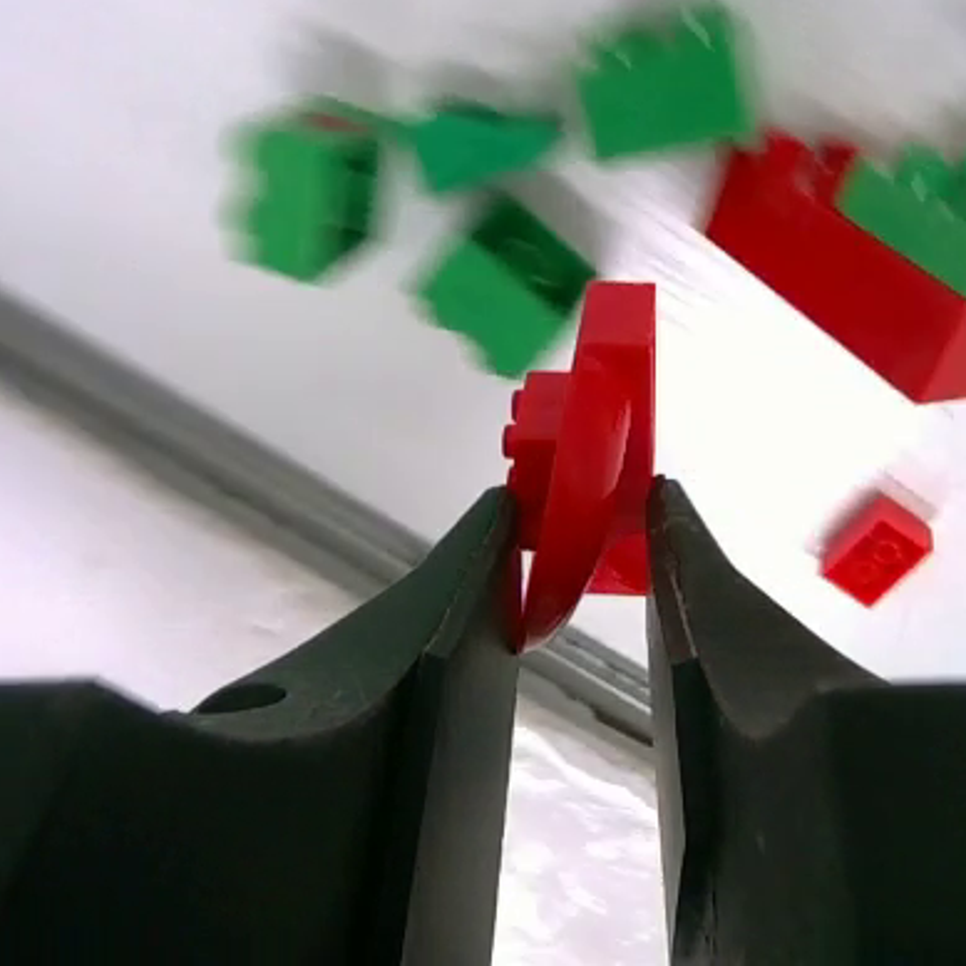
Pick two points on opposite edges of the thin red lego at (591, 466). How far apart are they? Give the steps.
True span: about 2.0 cm
Edge pixels: (512, 465), (653, 468)
Apparent span = sqrt((653 - 512)^2 + (468 - 465)^2) = 141 px
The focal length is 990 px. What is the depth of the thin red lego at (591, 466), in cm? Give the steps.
Distance = focal length * true span / apparent span = 990 * 2.0 / 141 = 14.0 cm
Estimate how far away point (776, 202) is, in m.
0.18
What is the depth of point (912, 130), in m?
0.20
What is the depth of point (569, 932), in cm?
33.7
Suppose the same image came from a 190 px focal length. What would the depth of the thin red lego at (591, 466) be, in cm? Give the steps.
Distance = focal length * true span / apparent span = 190 * 2.0 / 141 = 2.7 cm
